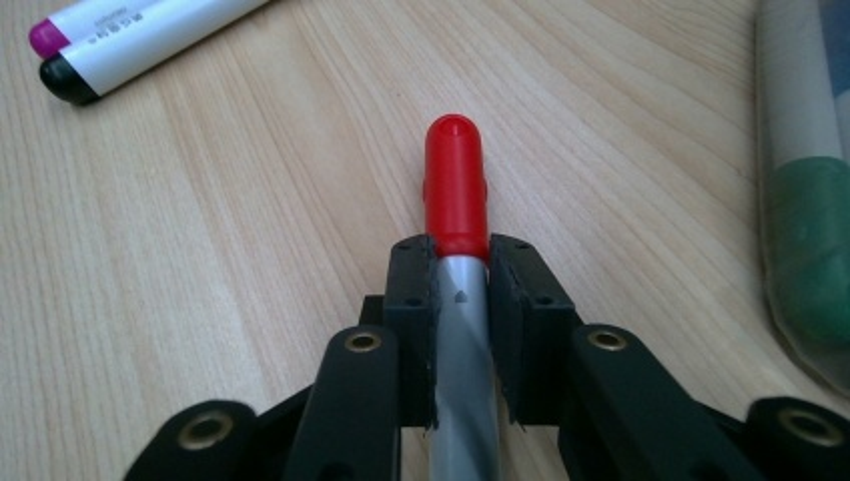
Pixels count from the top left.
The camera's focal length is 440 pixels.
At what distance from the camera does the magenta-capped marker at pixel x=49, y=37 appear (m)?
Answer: It's about 0.138 m away.
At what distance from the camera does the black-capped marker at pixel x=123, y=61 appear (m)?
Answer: It's about 0.137 m away.
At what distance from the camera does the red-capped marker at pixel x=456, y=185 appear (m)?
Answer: It's about 0.099 m away.
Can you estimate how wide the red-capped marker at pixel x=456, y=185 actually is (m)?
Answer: I'd estimate 0.015 m.
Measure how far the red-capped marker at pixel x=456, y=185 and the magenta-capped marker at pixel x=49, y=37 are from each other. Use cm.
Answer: I get 14.2 cm.
